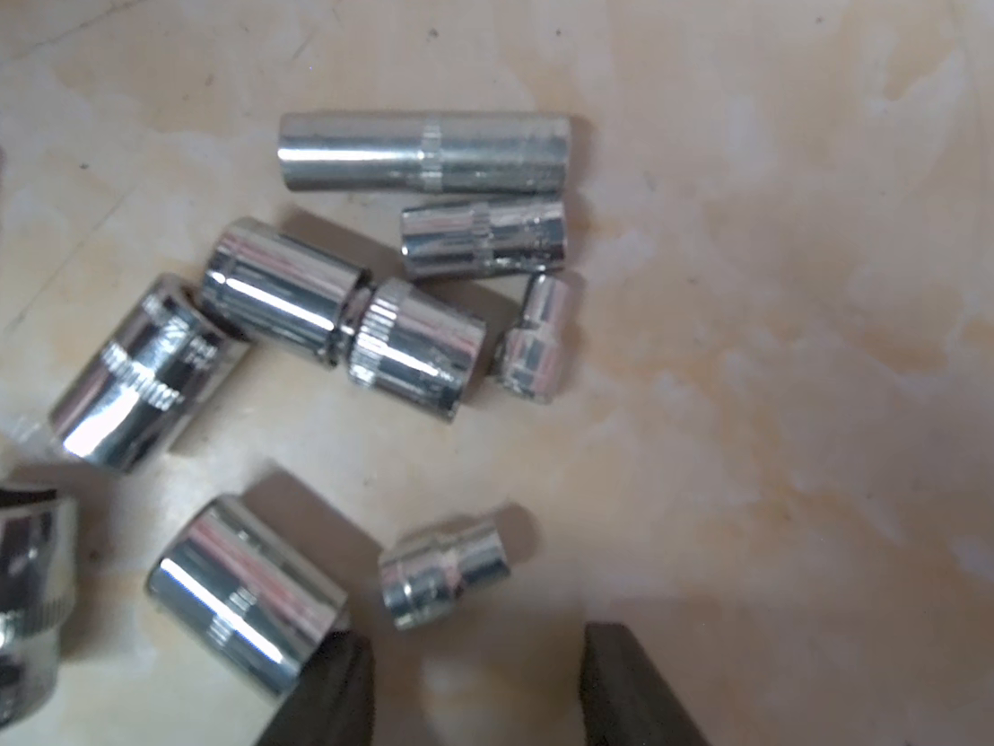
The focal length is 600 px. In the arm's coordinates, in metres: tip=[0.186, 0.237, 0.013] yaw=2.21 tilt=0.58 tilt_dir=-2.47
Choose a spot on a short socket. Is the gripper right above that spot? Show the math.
Short socket: at (446, 567)
Going straight down, the gripper lands at: (473, 660)
Offset right in the picture ~ -0.004 m
Offset up in the picture ~ 0.017 m
Picture right, in the arm's axes = (cos(yaw), sin(yaw)) = (cos(2.21), sin(2.21)) = (-0.597, 0.803)
Picture up, in the arm's axes = (-sin(yaw), cos(yaw)) = (-0.803, -0.597)
Move = offset right * picture right + offset up * picture up = -0.004 * (-0.597, 0.803) + 0.017 * (-0.803, -0.597) = (-0.011, -0.013) m
Goal = tip + move = (0.186, 0.237) + (-0.011, -0.013) = (0.175, 0.224) m
Length of the move = sqrt((-0.011)**2 + (-0.013)**2) = 0.017 m
Lined up (within 0.02 m)? 0.017 < 0.02, so yes
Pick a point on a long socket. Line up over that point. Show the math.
Long socket: at (421, 152)
Going straight down, the gripper lands at: (473, 660)
Offset right in the picture ~ -0.009 m
Offset up in the picture ~ 0.077 m
Picture right, in the arm's axes = (cos(yaw), sin(yaw)) = (cos(2.21), sin(2.21)) = (-0.597, 0.803)
Picture up, in the arm's axes = (-sin(yaw), cos(yaw)) = (-0.803, -0.597)
Move = offset right * picture right + offset up * picture up = -0.009 * (-0.597, 0.803) + 0.077 * (-0.803, -0.597) = (-0.056, -0.053) m
Goal = tip + move = (0.186, 0.237) + (-0.056, -0.053) = (0.130, 0.184) m
Length of the move = sqrt((-0.056)**2 + (-0.053)**2) = 0.077 m
Lined up already (within 0.02 m)? 0.077 >= 0.02, so no
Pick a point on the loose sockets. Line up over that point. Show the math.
Loose sockets: at (340, 318)
Going straight down, the gripper lands at: (473, 660)
Offset right in the picture ~ -0.020 m
Offset up in the picture ~ 0.052 m
Picture right, in the arm's axes = (cos(yaw), sin(yaw)) = (cos(2.21), sin(2.21)) = (-0.597, 0.803)
Picture up, in the arm's axes = (-sin(yaw), cos(yaw)) = (-0.803, -0.597)
Move = offset right * picture right + offset up * picture up = -0.020 * (-0.597, 0.803) + 0.052 * (-0.803, -0.597) = (-0.030, -0.047) m
Goal = tip + move = (0.186, 0.237) + (-0.030, -0.047) = (0.156, 0.190) m
Length of the move = sqrt((-0.030)**2 + (-0.047)**2) = 0.056 m
Lined up already (within 0.02 m)? 0.056 >= 0.02, so no
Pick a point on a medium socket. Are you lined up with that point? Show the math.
Medium socket: at (256, 597)
Going straight down, the gripper lands at: (473, 660)
Offset right in the picture ~ -0.033 m
Offset up in the picture ~ 0.013 m
Picture right, in the arm's axes = (cos(yaw), sin(yaw)) = (cos(2.21), sin(2.21)) = (-0.597, 0.803)
Picture up, in the arm's axes = (-sin(yaw), cos(yaw)) = (-0.803, -0.597)
Move = offset right * picture right + offset up * picture up = -0.033 * (-0.597, 0.803) + 0.013 * (-0.803, -0.597) = (0.009, -0.034) m
Goal = tip + move = (0.186, 0.237) + (0.009, -0.034) = (0.195, 0.203) m
Length of the move = sqrt(0.009**2 + (-0.034)**2) = 0.035 m
Lined up (within 0.02 m)? 0.035 >= 0.02, so no
